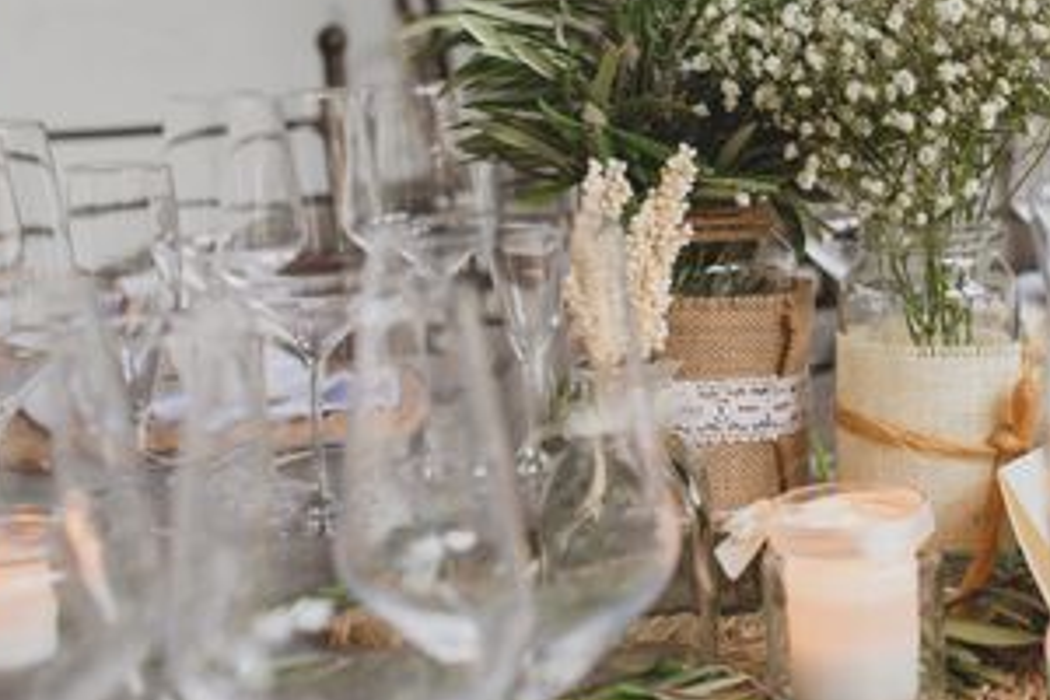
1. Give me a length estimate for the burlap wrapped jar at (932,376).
0.14 metres
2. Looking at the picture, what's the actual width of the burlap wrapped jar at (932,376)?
0.08 metres
